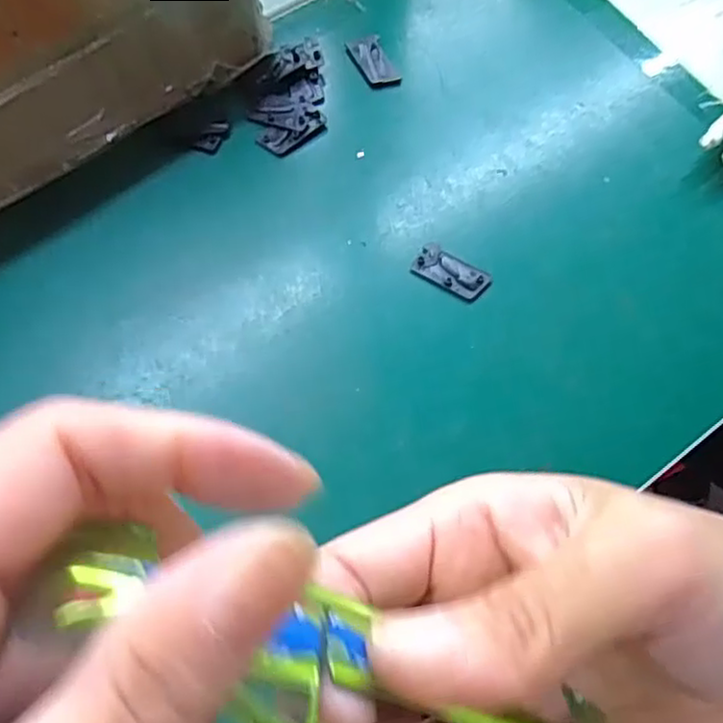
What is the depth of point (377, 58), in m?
0.354
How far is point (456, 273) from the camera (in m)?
0.310
